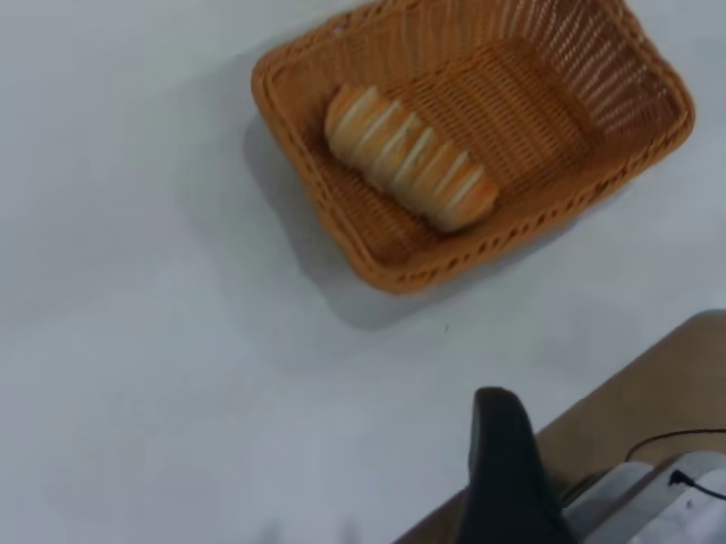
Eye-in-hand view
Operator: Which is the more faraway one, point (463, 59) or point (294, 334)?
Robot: Point (463, 59)
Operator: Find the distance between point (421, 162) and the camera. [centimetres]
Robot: Approx. 47.0 cm
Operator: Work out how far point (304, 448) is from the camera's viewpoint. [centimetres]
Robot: Approx. 44.6 cm
